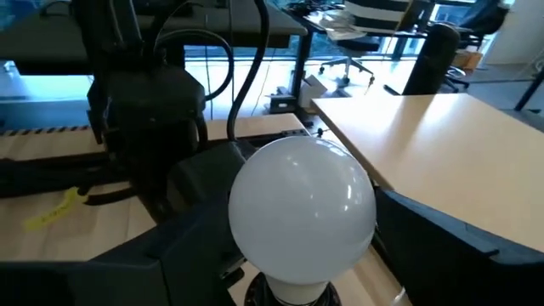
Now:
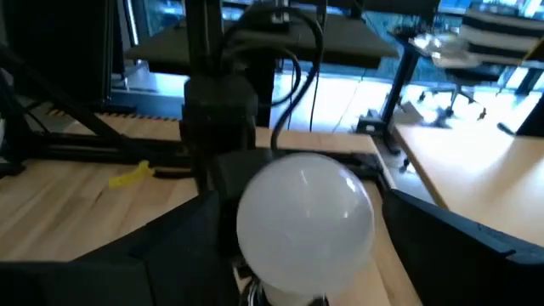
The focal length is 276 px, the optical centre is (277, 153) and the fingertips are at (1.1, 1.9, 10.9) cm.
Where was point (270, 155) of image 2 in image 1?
[237, 149]
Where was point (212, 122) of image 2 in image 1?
[155, 124]
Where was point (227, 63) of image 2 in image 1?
[158, 53]
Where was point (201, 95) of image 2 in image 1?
[133, 94]
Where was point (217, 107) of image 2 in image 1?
[158, 105]
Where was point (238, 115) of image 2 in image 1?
[185, 110]
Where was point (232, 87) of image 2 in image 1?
[169, 81]
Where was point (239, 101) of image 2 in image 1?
[184, 95]
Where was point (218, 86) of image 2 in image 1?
[151, 81]
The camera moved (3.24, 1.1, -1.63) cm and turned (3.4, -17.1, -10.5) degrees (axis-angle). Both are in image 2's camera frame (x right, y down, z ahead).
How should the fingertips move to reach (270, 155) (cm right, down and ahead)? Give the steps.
Match in image 1: (237, 149)
Lens distortion: small
With the camera's turn undone = (237, 149) rotated by (-3.4, 17.1, 10.5) degrees = (319, 166)
Shift in x = 319 − 270 = 49 px
Pixels from centre = 319 − 277 = 42 px
Depth = (focal length × move right − pixels from centre × move ahead) ÷ shift = (276 × 3.24 − 42 × (-1.63)) ÷ 49 = (894.24 − (-68.46)) ÷ 49 = 962.7 ÷ 49 = 19.6 cm
Right of the camera = (x − centre x) × depth ÷ focal length = (270 − 277) × 19.6 ÷ 276 = -0.5 cm
Down from the camera = (y − centre y) × depth ÷ focal length = (155 − 153) × 19.6 ÷ 276 = 0.1 cm
Offset = (right, down, depth) − fingertips = (-0.5, 0.1, 19.6) − (1.1, 1.9, 10.9) = (-1.6, -1.8, 8.7) cm
If I closed now, would that point be between the fingertips? no
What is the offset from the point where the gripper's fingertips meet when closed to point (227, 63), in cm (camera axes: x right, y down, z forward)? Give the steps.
Match in image 1: (158, 53)
Lens distortion: small
With the camera's turn undone = (158, 53) rotated by (-3.4, 17.1, 10.5) degrees = (264, 66)
Shift in x = 264 − 227 = 37 px
Pixels from centre = 264 − 277 = -13 px
Depth = (focal length × move right − pixels from centre × move ahead) ÷ shift = (276 × 3.24 − (-13) × (-1.63)) ÷ 37 = (894.24 − 21.19) ÷ 37 = 873.05 ÷ 37 = 23.6 cm
Right of the camera = (x − centre x) × depth ÷ focal length = (227 − 277) × 23.6 ÷ 276 = -4.3 cm
Down from the camera = (y − centre y) × depth ÷ focal length = (63 − 153) × 23.6 ÷ 276 = -7.7 cm
Offset = (right, down, depth) − fingertips = (-4.3, -7.7, 23.6) − (1.1, 1.9, 10.9) = (-5.4, -9.6, 12.7) cm
If I closed now, would that point be between the fingertips? no
